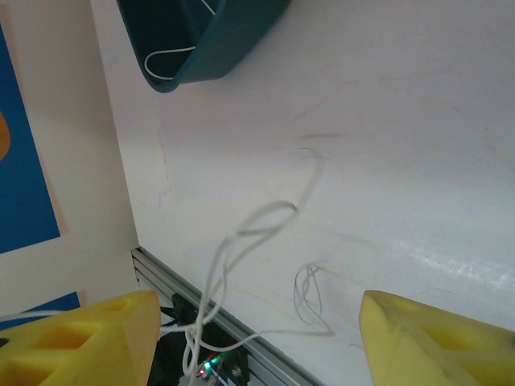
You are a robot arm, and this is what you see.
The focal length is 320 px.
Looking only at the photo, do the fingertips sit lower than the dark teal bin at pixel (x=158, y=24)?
yes
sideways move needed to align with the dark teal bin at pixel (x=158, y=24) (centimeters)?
left by 9.8 centimetres
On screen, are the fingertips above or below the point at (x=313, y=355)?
above
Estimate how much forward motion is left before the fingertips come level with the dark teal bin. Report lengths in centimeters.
27.2 centimetres
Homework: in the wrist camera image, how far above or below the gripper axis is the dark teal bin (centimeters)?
up by 8.1 centimetres
